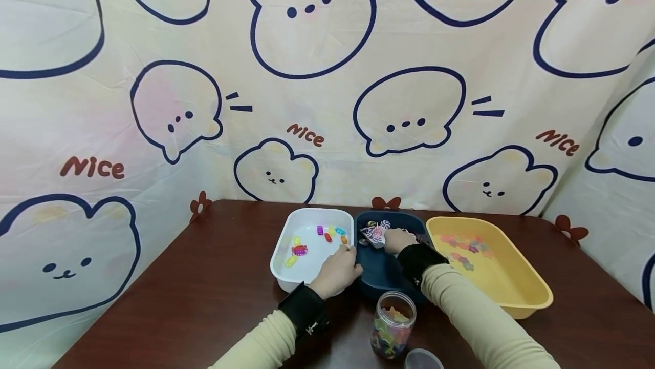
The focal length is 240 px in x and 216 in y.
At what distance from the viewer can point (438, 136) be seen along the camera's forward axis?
0.662 metres

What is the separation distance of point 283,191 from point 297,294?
0.453m

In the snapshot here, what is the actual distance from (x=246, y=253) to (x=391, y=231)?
1.155ft

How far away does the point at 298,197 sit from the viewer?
2.553 feet

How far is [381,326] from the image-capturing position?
14.68 inches

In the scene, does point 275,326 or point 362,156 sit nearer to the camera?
point 275,326

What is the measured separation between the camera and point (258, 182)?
2.535 feet

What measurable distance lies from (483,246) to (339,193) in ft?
1.302

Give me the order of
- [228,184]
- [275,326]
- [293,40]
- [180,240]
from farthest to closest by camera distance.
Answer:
[228,184] > [180,240] > [293,40] > [275,326]

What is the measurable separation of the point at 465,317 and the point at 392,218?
34.9 centimetres

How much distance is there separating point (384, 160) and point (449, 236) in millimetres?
281

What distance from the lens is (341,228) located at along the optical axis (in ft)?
2.184

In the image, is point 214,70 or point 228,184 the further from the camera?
point 228,184

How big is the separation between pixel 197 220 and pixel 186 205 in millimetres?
78

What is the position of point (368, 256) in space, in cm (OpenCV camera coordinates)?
(12.1, 18.7, 58.0)

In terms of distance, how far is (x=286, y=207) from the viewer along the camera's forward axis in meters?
0.817

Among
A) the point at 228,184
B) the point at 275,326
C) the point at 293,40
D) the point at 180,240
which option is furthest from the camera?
the point at 228,184

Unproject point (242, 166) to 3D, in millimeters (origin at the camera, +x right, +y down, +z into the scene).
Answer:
(-233, -65, 755)

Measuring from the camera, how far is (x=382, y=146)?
701mm

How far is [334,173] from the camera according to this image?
74.5cm

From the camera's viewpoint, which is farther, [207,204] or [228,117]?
[207,204]

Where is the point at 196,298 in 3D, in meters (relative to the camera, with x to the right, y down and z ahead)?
(-0.244, 0.251, 0.490)

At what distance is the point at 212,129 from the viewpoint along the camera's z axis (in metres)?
0.702
